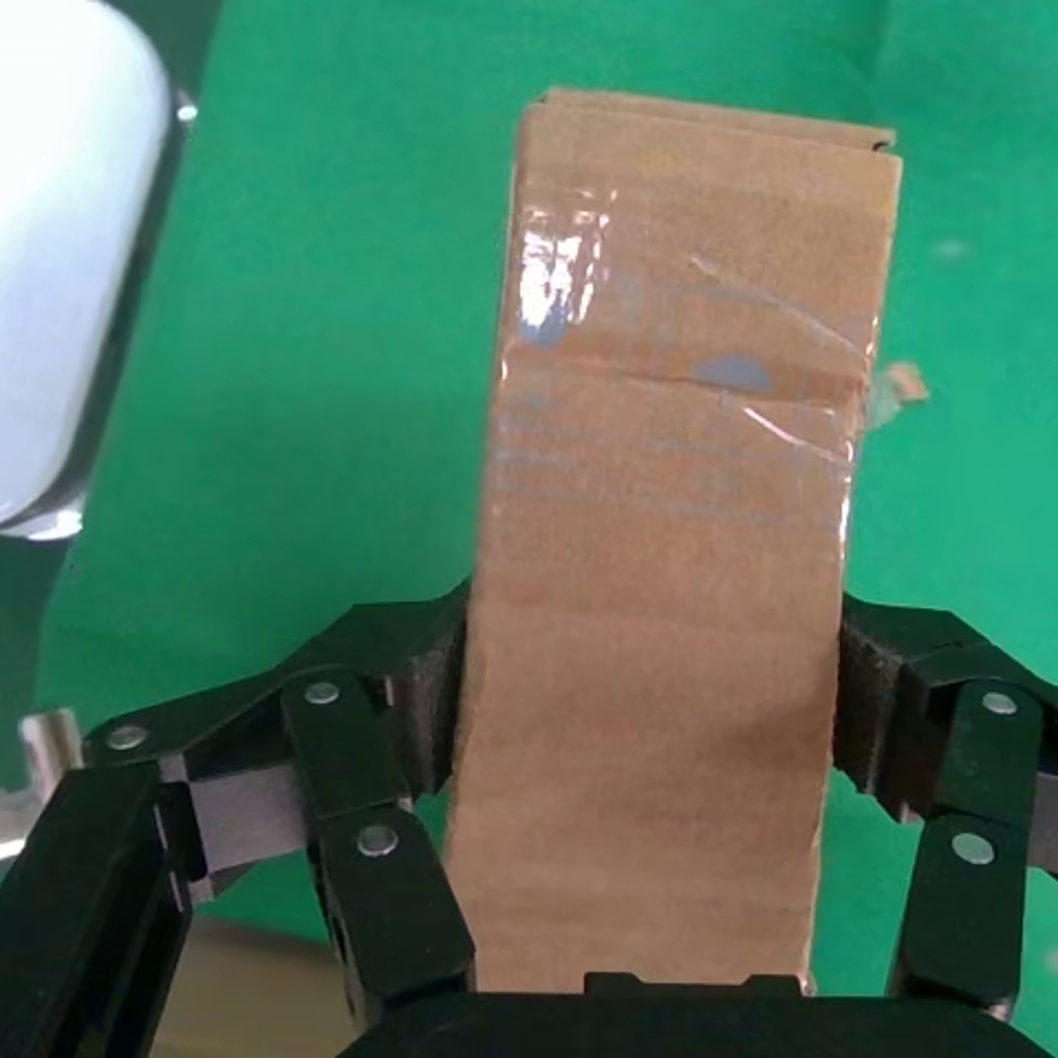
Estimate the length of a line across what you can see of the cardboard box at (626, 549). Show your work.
True span ≈ 4.9 cm
Opposite edges: (481, 534), (840, 573)
Span in the image = sqrt((840 - 481)^2 + (573 - 534)^2) = 361 px
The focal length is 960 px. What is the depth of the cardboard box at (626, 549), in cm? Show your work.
Distance from the camera = focal length * true span / span in the image = 960 * 4.9 / 361 = 13.0 cm
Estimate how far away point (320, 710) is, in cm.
10.9
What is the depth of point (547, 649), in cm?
13.1
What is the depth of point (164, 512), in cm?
37.0
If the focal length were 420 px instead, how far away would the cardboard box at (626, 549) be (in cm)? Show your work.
Distance from the camera = focal length * true span / span in the image = 420 * 4.9 / 361 = 5.7 cm
